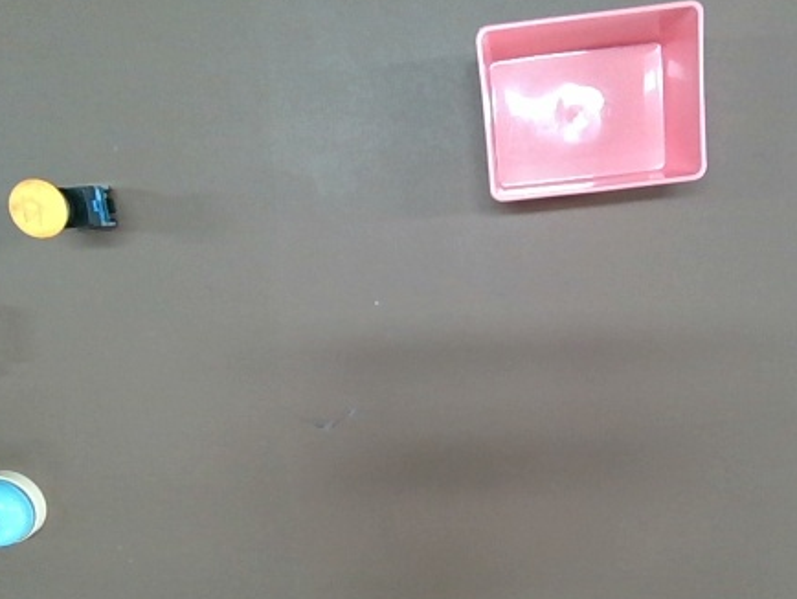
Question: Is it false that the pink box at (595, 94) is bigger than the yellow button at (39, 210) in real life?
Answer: No.

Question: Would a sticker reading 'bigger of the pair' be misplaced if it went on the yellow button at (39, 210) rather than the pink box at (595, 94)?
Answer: Yes.

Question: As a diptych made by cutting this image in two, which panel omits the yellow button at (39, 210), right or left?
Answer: Right.

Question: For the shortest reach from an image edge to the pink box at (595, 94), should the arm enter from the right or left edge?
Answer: Right.

